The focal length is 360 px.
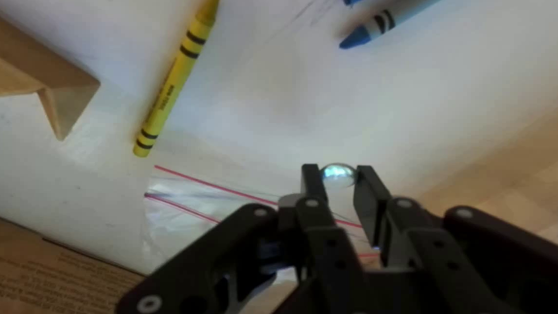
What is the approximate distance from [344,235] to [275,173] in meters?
0.103

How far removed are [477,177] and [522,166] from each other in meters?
0.031

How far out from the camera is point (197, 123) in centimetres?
17.1

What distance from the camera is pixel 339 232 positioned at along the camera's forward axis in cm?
10.3

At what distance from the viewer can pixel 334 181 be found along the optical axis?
0.167 metres

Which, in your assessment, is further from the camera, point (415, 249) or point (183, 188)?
point (183, 188)

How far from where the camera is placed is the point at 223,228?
111 mm

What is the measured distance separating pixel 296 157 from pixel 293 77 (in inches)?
1.96

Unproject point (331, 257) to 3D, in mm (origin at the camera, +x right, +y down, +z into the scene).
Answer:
(13, 26, 92)

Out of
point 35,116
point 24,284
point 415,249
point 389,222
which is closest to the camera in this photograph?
point 415,249

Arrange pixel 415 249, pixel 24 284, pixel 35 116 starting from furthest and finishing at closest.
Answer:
pixel 24 284
pixel 35 116
pixel 415 249

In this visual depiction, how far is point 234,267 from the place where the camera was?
0.101 metres

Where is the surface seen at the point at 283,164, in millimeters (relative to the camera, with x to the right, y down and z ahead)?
(2, 4, 199)

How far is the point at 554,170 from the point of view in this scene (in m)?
0.237

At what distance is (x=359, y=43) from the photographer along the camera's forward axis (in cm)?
15.2

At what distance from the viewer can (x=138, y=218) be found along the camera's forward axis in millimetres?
206

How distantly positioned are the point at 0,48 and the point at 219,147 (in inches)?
3.78

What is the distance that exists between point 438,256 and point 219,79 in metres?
0.111

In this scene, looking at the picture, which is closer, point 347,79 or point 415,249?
point 415,249

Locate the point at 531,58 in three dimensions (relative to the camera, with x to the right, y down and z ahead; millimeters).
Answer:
(128, -50, 182)

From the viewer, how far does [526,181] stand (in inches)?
9.55

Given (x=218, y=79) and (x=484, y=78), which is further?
(x=484, y=78)

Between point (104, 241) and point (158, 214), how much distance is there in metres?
0.040
